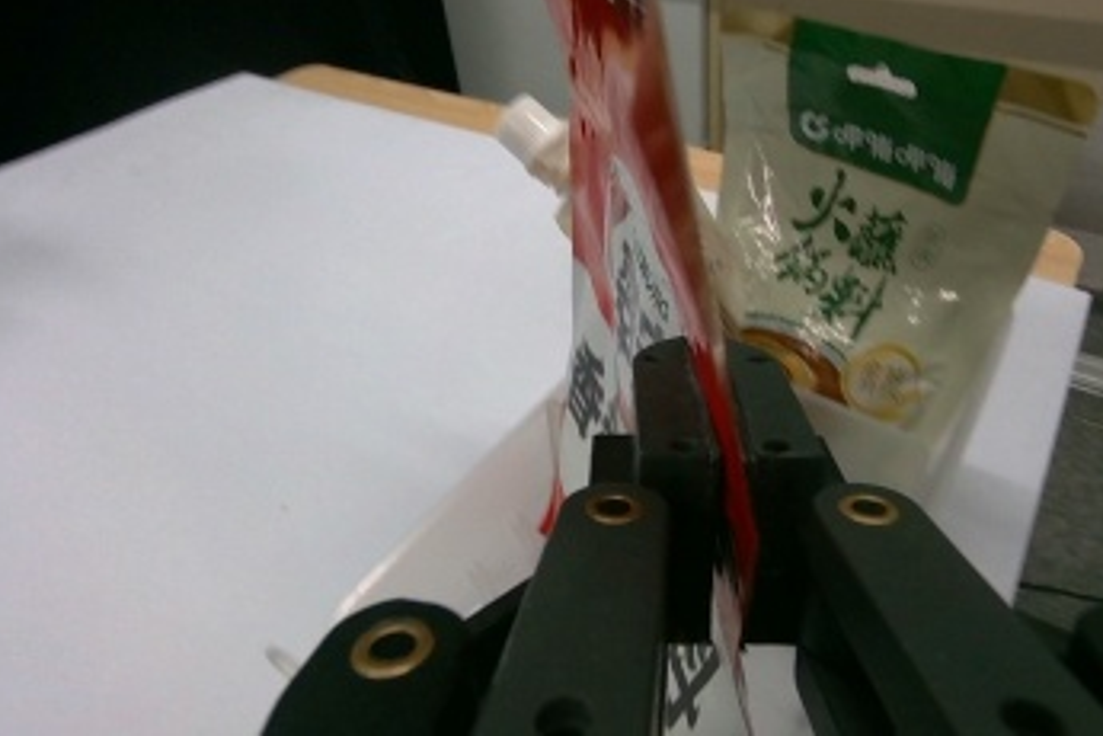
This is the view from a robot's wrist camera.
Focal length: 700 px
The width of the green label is 43 mm.
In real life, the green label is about 69 mm long.
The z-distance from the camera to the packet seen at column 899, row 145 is 237 mm.
